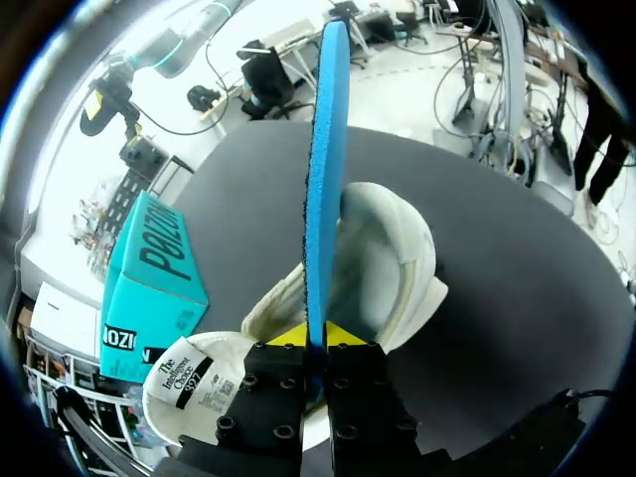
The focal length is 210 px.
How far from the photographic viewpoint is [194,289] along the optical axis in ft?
0.982

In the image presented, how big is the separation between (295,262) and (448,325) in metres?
0.183

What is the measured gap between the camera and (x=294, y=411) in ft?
0.176

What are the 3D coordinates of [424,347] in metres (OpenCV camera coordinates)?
(0.091, 0.089, 0.149)

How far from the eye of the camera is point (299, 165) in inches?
13.36

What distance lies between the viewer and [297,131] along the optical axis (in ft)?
1.324

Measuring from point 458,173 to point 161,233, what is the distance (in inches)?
20.45

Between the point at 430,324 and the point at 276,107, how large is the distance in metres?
2.758

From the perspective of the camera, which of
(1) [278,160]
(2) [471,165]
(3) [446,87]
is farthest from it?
(3) [446,87]

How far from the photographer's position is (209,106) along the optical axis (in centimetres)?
185.9

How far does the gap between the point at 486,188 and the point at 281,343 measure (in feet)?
0.809

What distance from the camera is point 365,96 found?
172.9cm

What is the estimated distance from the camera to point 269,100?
1.741 meters

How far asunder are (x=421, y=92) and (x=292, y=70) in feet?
6.346

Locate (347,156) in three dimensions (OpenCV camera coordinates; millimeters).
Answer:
(42, -132, 293)

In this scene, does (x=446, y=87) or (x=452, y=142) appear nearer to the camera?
(x=452, y=142)

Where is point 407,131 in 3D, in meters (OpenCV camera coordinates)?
(0.640, -0.818, 1.263)

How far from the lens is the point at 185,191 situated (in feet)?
2.069

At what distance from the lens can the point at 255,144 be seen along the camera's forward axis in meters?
0.480

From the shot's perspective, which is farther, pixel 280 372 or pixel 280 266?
pixel 280 266

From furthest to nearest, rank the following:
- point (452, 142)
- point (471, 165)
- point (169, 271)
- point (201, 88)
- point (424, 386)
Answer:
point (201, 88) → point (452, 142) → point (169, 271) → point (471, 165) → point (424, 386)

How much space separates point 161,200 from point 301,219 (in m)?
3.006

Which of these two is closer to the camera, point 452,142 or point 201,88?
point 452,142
